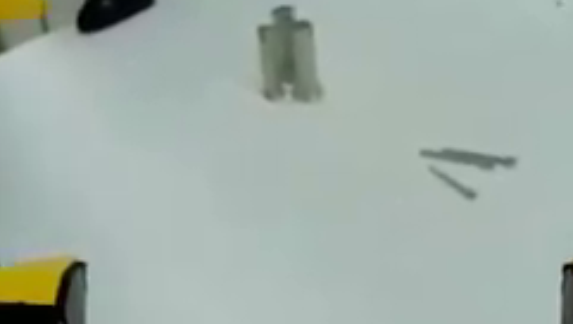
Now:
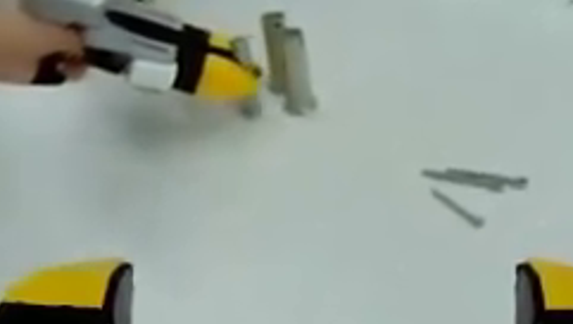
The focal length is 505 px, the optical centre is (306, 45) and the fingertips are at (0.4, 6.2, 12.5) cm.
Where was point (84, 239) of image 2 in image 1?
[99, 218]
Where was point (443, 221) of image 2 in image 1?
[441, 198]
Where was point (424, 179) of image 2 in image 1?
[422, 158]
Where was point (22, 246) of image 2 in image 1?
[44, 224]
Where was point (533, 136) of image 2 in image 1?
[523, 123]
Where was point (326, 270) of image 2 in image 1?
[336, 239]
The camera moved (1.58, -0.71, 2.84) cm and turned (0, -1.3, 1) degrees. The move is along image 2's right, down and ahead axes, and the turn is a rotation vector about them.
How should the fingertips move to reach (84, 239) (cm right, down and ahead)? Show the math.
Match in image 1: (99, 218)
Lens distortion: too large to triangulate
Depth by eye ≈ 28.2 cm
Right of the camera ≈ -14.1 cm
Down from the camera ≈ 12.3 cm
From the fingertips = (right, down, depth) - fingertips = (-14.1, 12.3, 28.2) - (0.4, 6.2, 12.5) = (-14.5, 6.1, 15.7) cm
Between the fingers? no
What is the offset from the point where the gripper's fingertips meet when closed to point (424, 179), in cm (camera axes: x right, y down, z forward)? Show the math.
Match in image 1: (422, 158)
Lens distortion: small
With the camera's turn undone = (422, 158) rotated by (0, 1.3, -1) degrees = (436, 156)
Disparity in y = 156 - 179 = -23 px
Pixels from centre = 156 - 45 = 111 px
Depth = (focal length * move down - pixels from centre * move ahead) / disparity = (505 * (-0.71) - 111 * 2.84) / (-23) = (-358.55 - 315.24) / (-23) = -673.79 / (-23) = 29.3 cm
Right of the camera ≈ 7.1 cm
Down from the camera ≈ 8.1 cm
From the fingertips = (right, down, depth) - fingertips = (7.1, 8.1, 29.3) - (0.4, 6.2, 12.5) = (6.7, 1.9, 16.8) cm
Between the fingers? no
